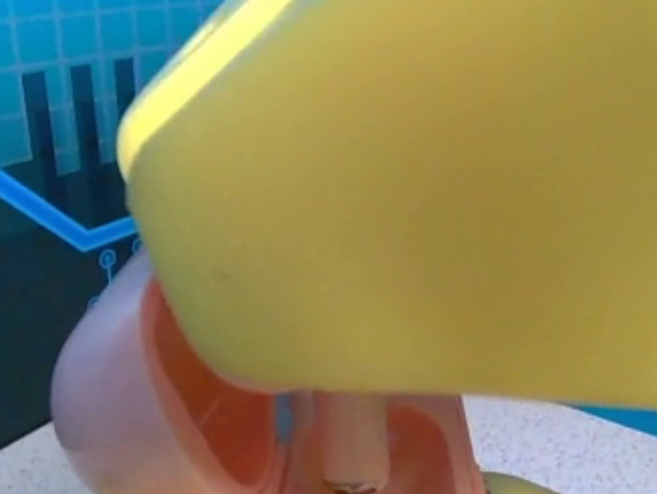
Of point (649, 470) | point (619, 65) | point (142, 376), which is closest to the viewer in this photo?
point (619, 65)

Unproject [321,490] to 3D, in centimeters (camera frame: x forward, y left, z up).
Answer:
(7.2, 0.1, -2.2)

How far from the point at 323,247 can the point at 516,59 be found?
15 millimetres

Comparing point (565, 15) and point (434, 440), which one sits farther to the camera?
point (434, 440)

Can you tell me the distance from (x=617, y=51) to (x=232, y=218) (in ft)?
0.074

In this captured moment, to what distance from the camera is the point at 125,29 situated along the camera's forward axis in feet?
2.166

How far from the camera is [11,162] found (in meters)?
0.605

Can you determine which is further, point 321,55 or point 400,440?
point 400,440

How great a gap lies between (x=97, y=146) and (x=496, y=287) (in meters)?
0.662

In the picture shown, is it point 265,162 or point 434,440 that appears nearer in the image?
point 265,162

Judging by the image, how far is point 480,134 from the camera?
37 millimetres

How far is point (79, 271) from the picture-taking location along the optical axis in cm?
67.9

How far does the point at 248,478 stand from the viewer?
6.7cm

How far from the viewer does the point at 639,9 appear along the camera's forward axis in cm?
3.1

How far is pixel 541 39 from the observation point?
0.111 feet

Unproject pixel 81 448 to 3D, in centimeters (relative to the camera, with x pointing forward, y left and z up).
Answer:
(6.4, 2.0, -1.6)

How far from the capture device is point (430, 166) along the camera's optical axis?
1.53 inches

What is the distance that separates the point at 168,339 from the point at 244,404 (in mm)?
12

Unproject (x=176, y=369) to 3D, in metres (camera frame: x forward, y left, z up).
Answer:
(0.064, 0.012, -0.010)

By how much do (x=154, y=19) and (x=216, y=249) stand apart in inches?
26.76

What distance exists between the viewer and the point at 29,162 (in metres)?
0.616

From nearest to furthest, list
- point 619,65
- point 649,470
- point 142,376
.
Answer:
point 619,65 < point 142,376 < point 649,470

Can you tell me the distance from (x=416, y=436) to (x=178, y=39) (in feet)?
2.229
